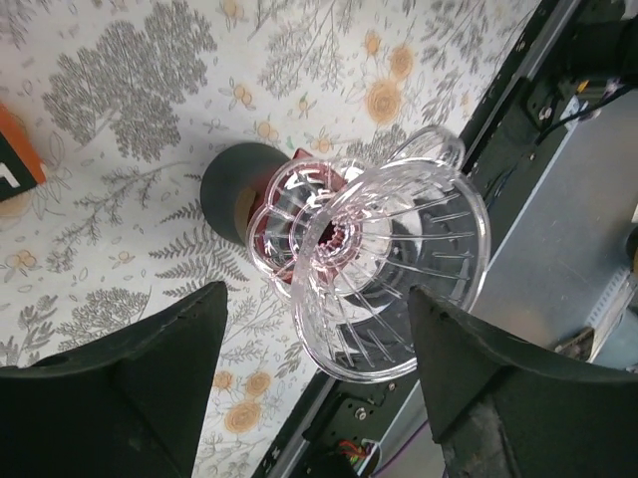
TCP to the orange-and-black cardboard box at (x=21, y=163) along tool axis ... 9.3 cm
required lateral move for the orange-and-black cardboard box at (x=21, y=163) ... left
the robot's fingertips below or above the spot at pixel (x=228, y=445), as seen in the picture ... above
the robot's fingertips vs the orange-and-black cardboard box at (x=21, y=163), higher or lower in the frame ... lower
